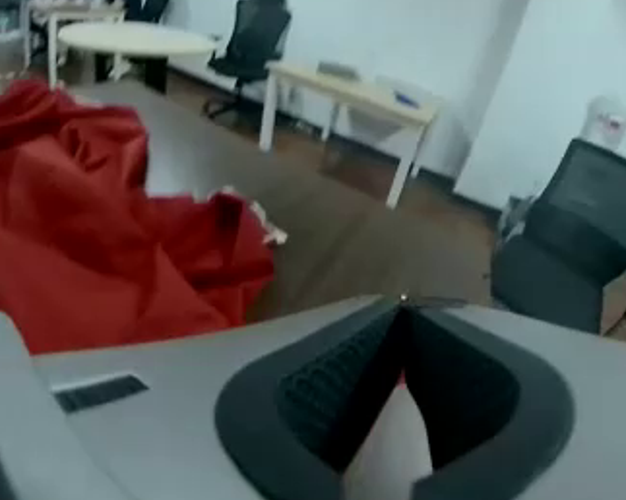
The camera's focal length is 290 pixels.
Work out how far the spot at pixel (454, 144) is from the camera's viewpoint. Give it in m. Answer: 2.065 meters
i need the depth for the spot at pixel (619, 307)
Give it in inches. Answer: 55.0 inches
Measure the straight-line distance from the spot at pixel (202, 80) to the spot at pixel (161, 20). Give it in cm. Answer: 102.7 centimeters
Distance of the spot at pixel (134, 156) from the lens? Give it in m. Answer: 0.517 meters
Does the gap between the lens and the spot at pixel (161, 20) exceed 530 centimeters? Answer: no
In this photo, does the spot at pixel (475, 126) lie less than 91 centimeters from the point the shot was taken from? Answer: no
